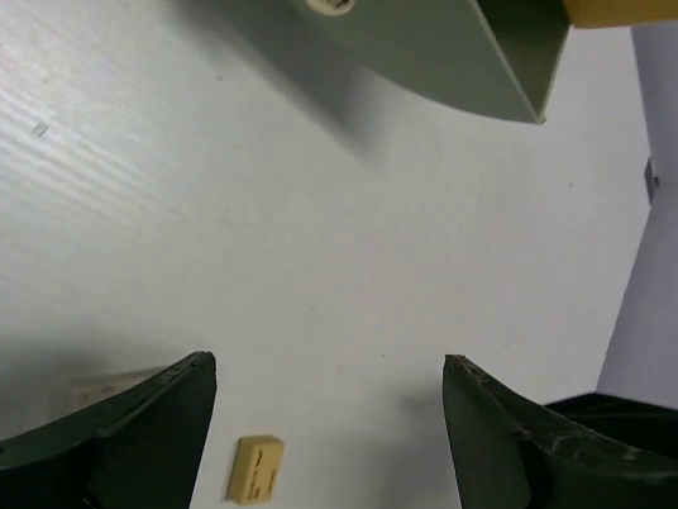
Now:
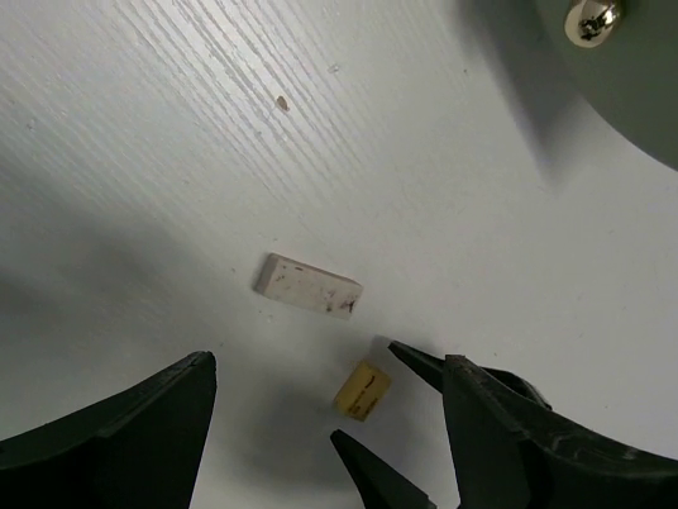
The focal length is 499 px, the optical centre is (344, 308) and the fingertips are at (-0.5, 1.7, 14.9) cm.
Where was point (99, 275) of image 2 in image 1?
out of view
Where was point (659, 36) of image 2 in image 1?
out of view
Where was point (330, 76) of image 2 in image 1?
[38, 142]
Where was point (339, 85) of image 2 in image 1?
[56, 148]
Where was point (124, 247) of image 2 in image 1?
out of view
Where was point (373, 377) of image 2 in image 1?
[261, 452]
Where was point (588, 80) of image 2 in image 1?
[358, 45]
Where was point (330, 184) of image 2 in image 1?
[103, 269]
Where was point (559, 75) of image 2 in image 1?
[332, 49]
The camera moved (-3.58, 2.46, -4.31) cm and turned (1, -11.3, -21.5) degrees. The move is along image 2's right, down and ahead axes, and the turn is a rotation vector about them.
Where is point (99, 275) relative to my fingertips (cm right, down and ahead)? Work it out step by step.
Same point in image 1: out of view, so can't triangulate
Estimated depth ≈ 21.1 cm
Right of the camera = (x − centre x) × depth ÷ focal length = (99 − 344) × 21.1 ÷ 499 = -10.4 cm
Down from the camera = (y − centre y) × depth ÷ focal length = (275 − 308) × 21.1 ÷ 499 = -1.4 cm
Offset = (right, down, depth) − fingertips = (-10.4, -1.4, 21.1) − (-0.5, 1.7, 14.9) = (-9.9, -3.1, 6.2) cm
If I closed now, would that point be between the fingertips? no
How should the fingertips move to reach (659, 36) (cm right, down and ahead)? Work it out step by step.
Same point in image 1: out of view, so can't triangulate
Estimated depth ≈ 19.9 cm
Right of the camera ≈ 12.8 cm
Down from the camera ≈ -11.0 cm
Offset = (right, down, depth) − fingertips = (12.8, -11.0, 19.9) − (-0.5, 1.7, 14.9) = (13.3, -12.7, 5.0) cm
If I closed now, would that point be between the fingertips? no
